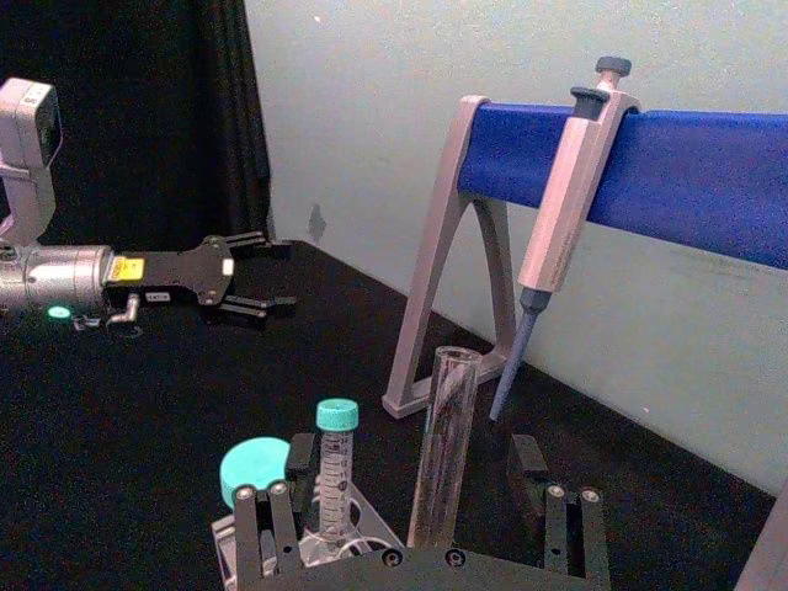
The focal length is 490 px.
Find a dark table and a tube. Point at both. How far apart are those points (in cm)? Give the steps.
Dark table: pixel (148, 406), depth ≈ 44.9 cm
Tube: pixel (440, 448), depth ≈ 18.5 cm
Offset across the image ≈ 24.9 cm
Depth offset = 44.9 - 18.5 = 26.4 cm
Distance = √(offset across the image² + depth offset²) = √(24.9² + 26.4²) = 36.3 cm
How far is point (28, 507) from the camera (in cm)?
33.9
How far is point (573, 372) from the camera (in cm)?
49.2
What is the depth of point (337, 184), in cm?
79.7
